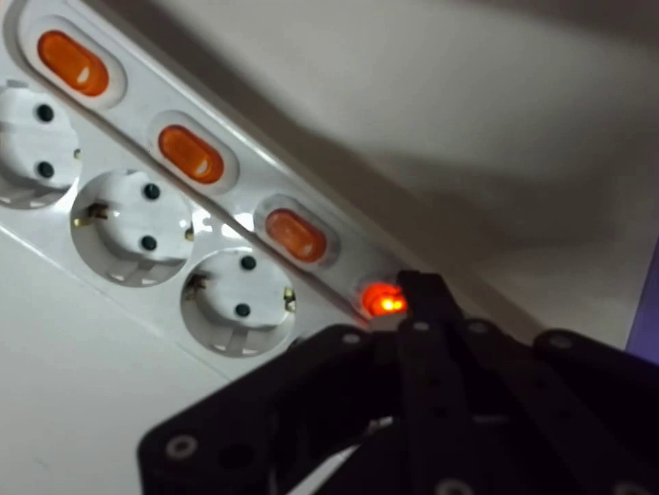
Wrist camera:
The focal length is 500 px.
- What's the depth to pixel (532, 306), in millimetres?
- It's roughly 217 mm from the lens.
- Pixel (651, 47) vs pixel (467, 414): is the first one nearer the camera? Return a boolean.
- False
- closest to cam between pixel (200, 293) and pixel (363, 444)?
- The closer one is pixel (363, 444).
